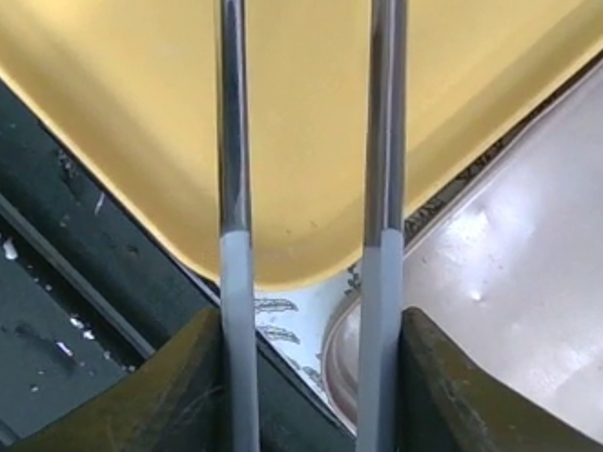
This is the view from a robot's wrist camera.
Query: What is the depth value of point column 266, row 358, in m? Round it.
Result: About 0.23m.
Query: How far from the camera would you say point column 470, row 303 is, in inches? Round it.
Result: Maybe 9in.
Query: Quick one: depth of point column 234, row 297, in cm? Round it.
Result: 14cm from the camera.
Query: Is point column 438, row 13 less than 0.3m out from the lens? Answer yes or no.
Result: yes
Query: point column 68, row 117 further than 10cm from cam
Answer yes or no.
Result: yes
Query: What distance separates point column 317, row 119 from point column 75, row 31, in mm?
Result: Somewhere around 66mm.
